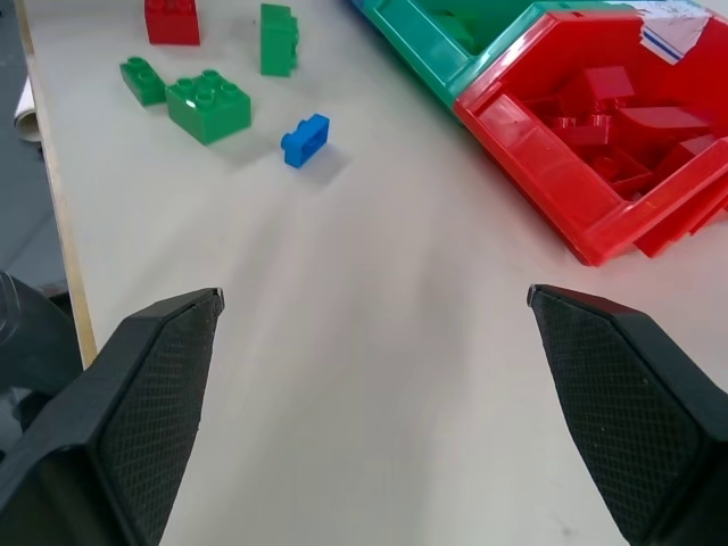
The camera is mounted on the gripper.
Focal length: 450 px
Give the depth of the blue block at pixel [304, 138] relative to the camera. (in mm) 232 mm
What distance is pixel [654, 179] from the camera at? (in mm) 222 mm
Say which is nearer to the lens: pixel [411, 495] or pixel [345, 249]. Pixel [411, 495]
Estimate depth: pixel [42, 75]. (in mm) 247 mm
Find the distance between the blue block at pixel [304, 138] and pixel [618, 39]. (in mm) 190 mm
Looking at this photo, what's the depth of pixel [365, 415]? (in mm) 157 mm
